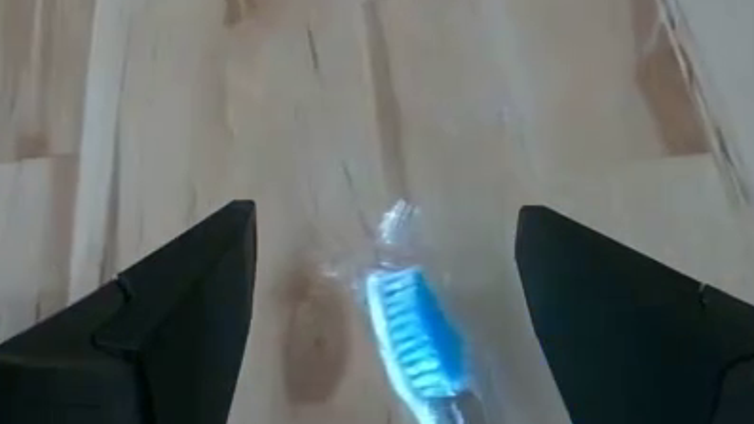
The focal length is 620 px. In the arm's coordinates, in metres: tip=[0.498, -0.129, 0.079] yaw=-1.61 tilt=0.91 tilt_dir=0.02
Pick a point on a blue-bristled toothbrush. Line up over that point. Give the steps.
Blue-bristled toothbrush: pixel (420, 345)
Spot straight below the gripper: (386, 310)
Error right in the image ≈ 0.008 m
Error up in the image ≈ -0.008 m
Image right, in the arm's axes = (cos(yaw), sin(yaw)) = (cos(-1.61), sin(-1.61)) = (-0.039, -0.999)
Image up, in the arm's axes = (-sin(yaw), cos(yaw)) = (0.999, -0.039)
Move = error right × image right + error up × image up = 0.008 × (-0.039, -0.999) + (-0.008) × (0.999, -0.039) = (-0.008, -0.008) m
Goal = tip + move = (0.498, -0.129) + (-0.008, -0.008) = (0.490, -0.137) m
Length of the move = √((-0.008)² + (-0.008)²) = 0.011 m
Lined up before the move (within 0.02 m)? 0.011 < 0.02, so yes
